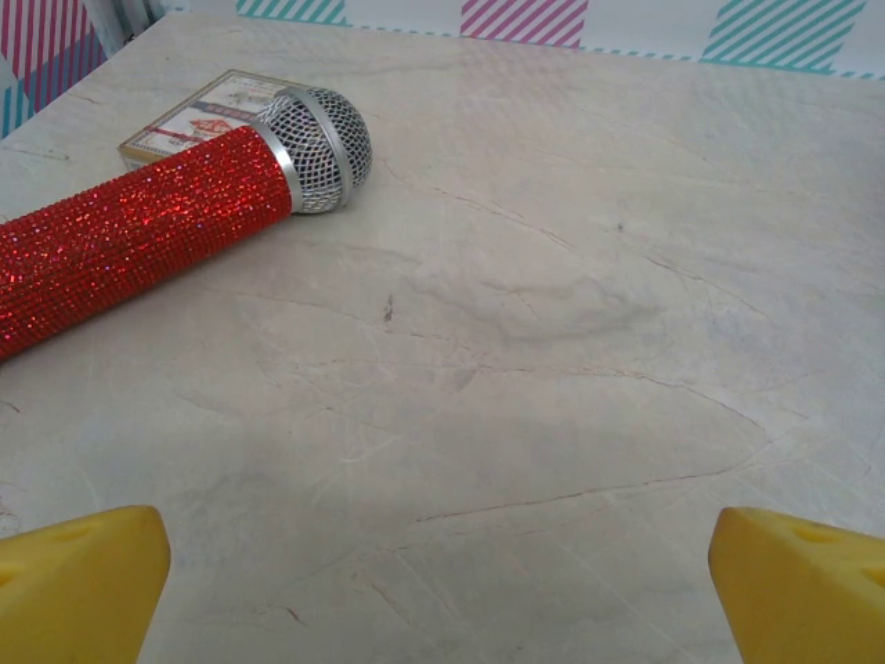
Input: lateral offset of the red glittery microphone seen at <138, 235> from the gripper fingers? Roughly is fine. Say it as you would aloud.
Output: left: ten centimetres
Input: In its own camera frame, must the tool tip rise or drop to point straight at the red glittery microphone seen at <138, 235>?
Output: up
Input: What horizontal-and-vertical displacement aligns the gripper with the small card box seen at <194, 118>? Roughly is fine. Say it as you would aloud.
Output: left: twelve centimetres; up: five centimetres
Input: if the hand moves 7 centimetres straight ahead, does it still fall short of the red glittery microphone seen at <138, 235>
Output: yep
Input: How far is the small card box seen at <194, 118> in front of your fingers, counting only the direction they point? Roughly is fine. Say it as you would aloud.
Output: twenty-one centimetres
